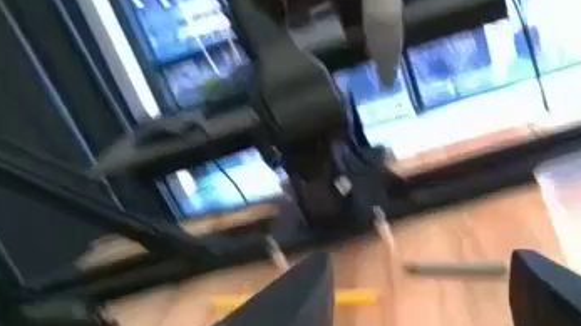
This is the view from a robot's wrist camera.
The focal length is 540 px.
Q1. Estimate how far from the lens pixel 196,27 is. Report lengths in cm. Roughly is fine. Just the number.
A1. 348

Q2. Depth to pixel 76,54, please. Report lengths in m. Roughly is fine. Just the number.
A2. 3.11

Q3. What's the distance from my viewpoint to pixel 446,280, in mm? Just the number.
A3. 402

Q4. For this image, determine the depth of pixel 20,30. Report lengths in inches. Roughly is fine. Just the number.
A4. 119

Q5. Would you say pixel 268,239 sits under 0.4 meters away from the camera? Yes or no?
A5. no

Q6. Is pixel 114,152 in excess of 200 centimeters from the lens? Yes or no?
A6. no

